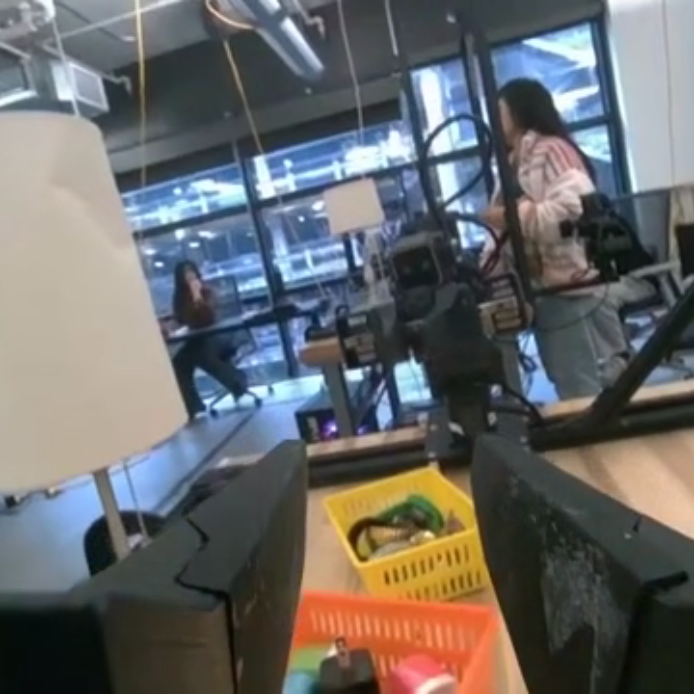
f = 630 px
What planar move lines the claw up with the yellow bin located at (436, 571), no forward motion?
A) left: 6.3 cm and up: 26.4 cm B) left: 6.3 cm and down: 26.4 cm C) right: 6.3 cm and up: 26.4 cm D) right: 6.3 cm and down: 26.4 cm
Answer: D)
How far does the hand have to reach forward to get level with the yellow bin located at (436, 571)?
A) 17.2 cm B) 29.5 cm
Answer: B)
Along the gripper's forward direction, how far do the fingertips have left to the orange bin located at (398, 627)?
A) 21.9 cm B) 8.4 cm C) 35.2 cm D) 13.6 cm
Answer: A)
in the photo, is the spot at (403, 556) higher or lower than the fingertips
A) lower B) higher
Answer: A)
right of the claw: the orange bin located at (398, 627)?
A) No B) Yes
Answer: B)
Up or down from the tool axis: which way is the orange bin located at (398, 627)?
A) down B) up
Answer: A)
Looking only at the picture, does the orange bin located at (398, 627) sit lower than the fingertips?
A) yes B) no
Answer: A)
